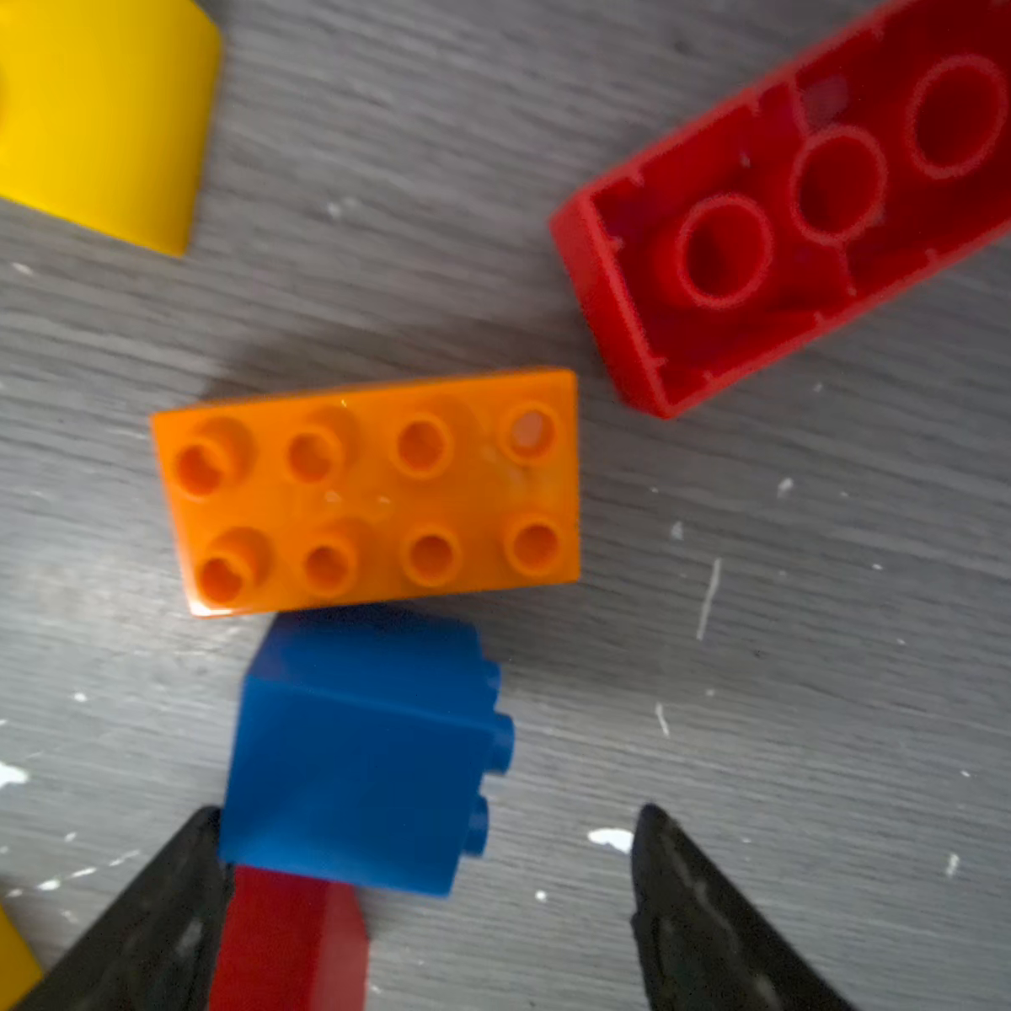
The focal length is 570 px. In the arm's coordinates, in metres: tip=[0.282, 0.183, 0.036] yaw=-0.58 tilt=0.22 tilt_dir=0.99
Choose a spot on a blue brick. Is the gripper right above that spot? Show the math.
Blue brick: at (376, 731)
Going straight down, the gripper lands at: (442, 833)
Gap right in the image: about -0.010 m
Gap up in the image: about 0.024 m
Image right, in the arm's axes = (cos(yaw), sin(yaw)) = (cos(-0.58), sin(-0.58)) = (0.836, -0.548)
Image up, in the arm's axes = (-sin(yaw), cos(yaw)) = (0.548, 0.836)
Move = gap right * image right + gap up * image up = -0.010 * (0.836, -0.548) + 0.024 * (0.548, 0.836) = (0.005, 0.026) m
Goal = tip + move = (0.282, 0.183) + (0.005, 0.026) = (0.287, 0.209) m
Length of the move = sqrt(0.005^2 + 0.026^2) = 0.026 m
Lined up (within 0.02 m)? 0.026 >= 0.02, so no
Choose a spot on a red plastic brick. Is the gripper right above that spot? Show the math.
Red plastic brick: at (926, 131)
Going straight down, the gripper lands at: (442, 833)
Gap right in the image: about 0.069 m
Gap up in the image: about 0.103 m
Image right, in the arm's axes = (cos(yaw), sin(yaw)) = (cos(-0.58), sin(-0.58)) = (0.836, -0.548)
Image up, in the arm's axes = (-sin(yaw), cos(yaw)) = (0.548, 0.836)
Move = gap right * image right + gap up * image up = 0.069 * (0.836, -0.548) + 0.103 * (0.548, 0.836) = (0.114, 0.048) m
Goal = tip + move = (0.282, 0.183) + (0.114, 0.048) = (0.396, 0.231) m
Length of the move = sqrt(0.114^2 + 0.048^2) = 0.124 m
Lined up (within 0.02 m)? 0.124 >= 0.02, so no
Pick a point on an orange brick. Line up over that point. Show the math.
Orange brick: at (393, 489)
Going straight down, the gripper lands at: (442, 833)
Gap right in the image: about -0.008 m
Gap up in the image: about 0.054 m
Image right, in the arm's axes = (cos(yaw), sin(yaw)) = (cos(-0.58), sin(-0.58)) = (0.836, -0.548)
Image up, in the arm's axes = (-sin(yaw), cos(yaw)) = (0.548, 0.836)
Move = gap right * image right + gap up * image up = -0.008 * (0.836, -0.548) + 0.054 * (0.548, 0.836) = (0.023, 0.050) m
Goal = tip + move = (0.282, 0.183) + (0.023, 0.050) = (0.305, 0.233) m
Length of the move = sqrt(0.023^2 + 0.050^2) = 0.055 m
Lined up before moving (within 0.02 m)? 0.055 >= 0.02, so no
